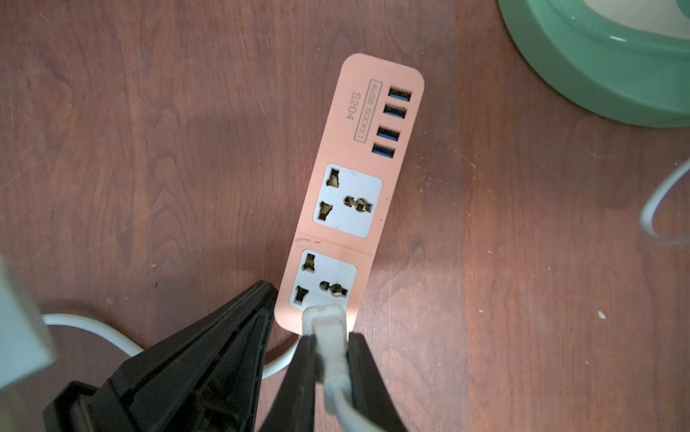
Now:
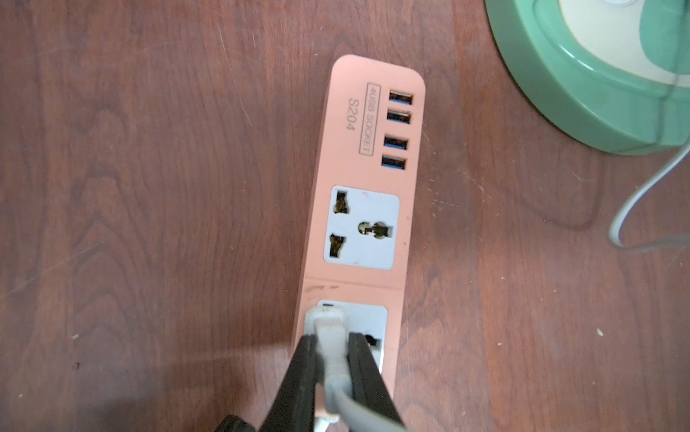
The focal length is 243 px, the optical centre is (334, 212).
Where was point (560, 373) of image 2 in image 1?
[546, 347]
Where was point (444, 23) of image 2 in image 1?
[444, 1]
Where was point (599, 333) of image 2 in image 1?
[601, 315]
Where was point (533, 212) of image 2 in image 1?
[532, 189]
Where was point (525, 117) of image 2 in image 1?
[531, 90]
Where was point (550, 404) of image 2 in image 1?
[530, 373]
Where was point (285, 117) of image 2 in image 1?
[292, 106]
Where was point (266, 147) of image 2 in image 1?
[276, 132]
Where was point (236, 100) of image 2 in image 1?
[254, 94]
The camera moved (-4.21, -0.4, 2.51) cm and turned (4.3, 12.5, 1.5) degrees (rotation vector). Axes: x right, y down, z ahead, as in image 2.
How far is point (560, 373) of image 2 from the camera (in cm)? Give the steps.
In image 1: (546, 347)
Lens distortion: small, but non-square pixels can throw off triangulation
Estimated depth ≈ 16.3 cm
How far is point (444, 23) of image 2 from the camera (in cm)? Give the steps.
In image 1: (444, 1)
Lens distortion: small, but non-square pixels can throw off triangulation
Estimated depth ≈ 16.9 cm
